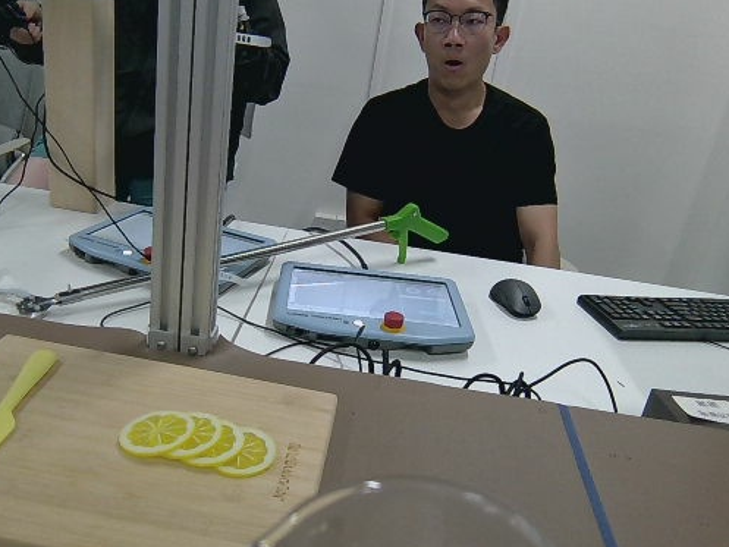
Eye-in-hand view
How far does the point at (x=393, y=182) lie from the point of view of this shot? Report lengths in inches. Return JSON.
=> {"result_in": 62.4}
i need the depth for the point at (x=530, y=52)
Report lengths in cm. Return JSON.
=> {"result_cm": 242.7}
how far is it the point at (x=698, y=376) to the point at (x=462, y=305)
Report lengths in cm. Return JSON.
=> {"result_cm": 37.2}
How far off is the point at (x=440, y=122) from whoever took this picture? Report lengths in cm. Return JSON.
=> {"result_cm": 155.0}
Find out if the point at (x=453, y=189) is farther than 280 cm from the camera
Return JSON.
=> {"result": false}
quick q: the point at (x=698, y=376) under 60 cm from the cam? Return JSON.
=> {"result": false}
